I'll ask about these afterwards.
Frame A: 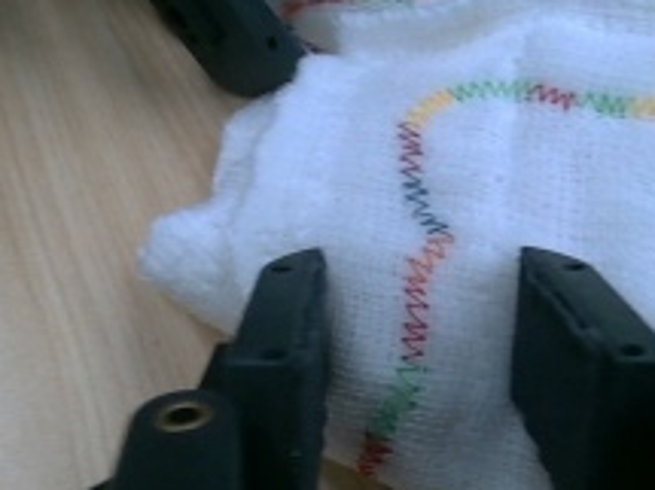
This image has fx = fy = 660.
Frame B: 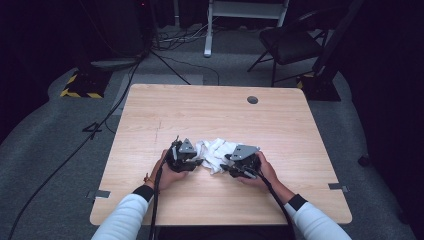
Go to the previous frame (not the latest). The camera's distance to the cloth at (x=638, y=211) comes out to 106 millimetres.
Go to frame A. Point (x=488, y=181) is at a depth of 110 millimetres.
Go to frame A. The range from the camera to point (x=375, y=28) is 144 millimetres.
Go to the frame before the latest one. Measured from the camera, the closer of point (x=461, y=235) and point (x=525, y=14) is point (x=461, y=235).
